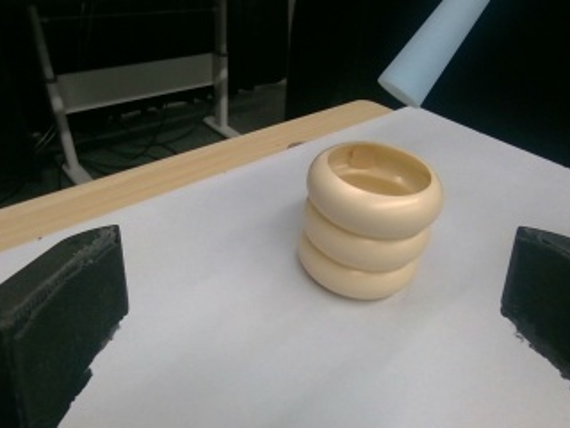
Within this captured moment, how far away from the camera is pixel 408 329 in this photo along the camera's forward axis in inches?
11.81

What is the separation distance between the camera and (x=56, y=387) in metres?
0.062

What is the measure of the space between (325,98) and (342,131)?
3.486 ft

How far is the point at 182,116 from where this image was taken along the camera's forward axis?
2.097 meters

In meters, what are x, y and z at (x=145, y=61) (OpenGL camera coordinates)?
(-0.609, 0.664, -1.670)

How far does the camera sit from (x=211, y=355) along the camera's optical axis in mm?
266

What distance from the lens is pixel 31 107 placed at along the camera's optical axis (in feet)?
4.773

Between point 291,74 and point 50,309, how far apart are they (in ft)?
5.805

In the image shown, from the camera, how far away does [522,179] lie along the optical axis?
1.639 feet

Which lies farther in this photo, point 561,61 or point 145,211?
point 561,61

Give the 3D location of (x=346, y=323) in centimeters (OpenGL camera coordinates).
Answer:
(4.7, -8.4, -29.8)

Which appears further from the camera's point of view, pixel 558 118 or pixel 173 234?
pixel 558 118

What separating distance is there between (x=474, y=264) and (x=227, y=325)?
0.779ft

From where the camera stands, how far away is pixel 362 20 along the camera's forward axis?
1289 millimetres

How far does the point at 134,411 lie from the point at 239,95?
7.785 ft

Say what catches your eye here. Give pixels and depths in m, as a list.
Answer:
- cup (369, 218): 0.263 m

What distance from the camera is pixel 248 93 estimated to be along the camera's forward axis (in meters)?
2.462

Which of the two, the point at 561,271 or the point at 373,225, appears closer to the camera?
the point at 561,271
